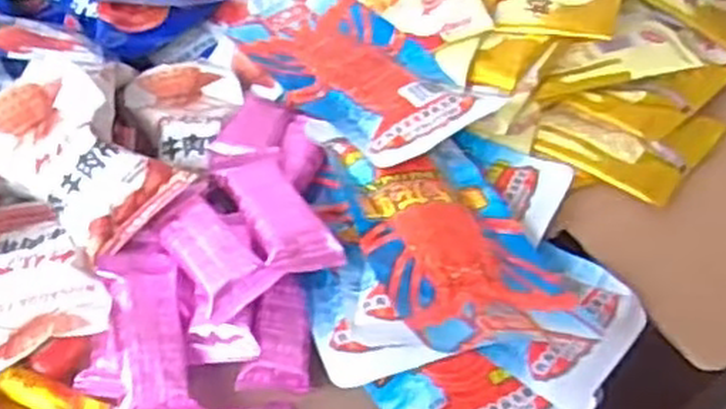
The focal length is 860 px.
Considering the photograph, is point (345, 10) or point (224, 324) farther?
point (345, 10)

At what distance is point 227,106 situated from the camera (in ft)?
1.871

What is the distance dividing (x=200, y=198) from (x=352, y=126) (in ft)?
0.381

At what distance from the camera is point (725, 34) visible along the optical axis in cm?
69.7

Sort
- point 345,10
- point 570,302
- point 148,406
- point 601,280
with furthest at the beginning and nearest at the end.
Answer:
point 345,10 > point 601,280 > point 570,302 > point 148,406

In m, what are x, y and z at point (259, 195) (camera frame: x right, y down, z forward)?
(-0.059, -0.005, 0.486)

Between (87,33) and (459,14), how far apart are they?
0.891 feet

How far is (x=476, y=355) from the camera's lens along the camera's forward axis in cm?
46.6

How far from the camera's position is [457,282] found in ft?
1.516

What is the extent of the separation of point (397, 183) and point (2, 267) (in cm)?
22.7

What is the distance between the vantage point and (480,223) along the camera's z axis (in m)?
0.509

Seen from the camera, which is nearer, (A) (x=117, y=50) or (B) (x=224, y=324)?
(B) (x=224, y=324)

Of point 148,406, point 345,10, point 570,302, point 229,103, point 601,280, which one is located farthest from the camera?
point 345,10

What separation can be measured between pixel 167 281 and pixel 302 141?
0.136 m

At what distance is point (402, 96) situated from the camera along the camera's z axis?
1.806 ft

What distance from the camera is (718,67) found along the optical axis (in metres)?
0.633

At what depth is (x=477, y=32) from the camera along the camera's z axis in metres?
0.598

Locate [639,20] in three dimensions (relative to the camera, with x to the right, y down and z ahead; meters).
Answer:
(0.201, -0.134, 0.655)

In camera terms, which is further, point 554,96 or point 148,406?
point 554,96

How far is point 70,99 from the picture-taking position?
0.507m

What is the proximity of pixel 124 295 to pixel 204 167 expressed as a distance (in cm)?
10.7

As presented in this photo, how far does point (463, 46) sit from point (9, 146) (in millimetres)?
303

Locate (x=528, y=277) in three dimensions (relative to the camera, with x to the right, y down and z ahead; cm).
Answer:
(8.9, 4.0, 48.0)
